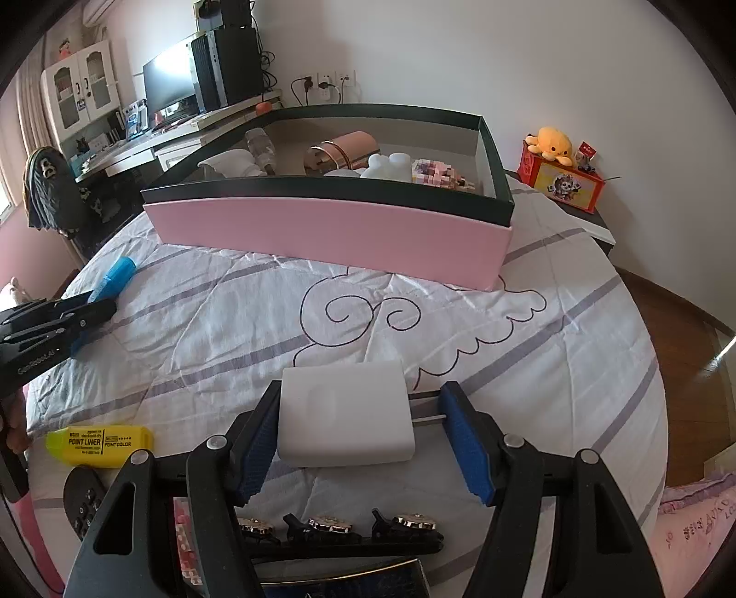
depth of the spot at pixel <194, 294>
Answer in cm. 16.7
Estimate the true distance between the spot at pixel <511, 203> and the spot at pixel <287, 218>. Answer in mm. 124
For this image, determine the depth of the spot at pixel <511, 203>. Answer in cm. 11.5
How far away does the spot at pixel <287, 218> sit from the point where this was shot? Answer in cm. 15.8
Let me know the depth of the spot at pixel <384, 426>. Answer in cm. 9.4
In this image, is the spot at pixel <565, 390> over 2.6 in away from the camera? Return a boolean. true
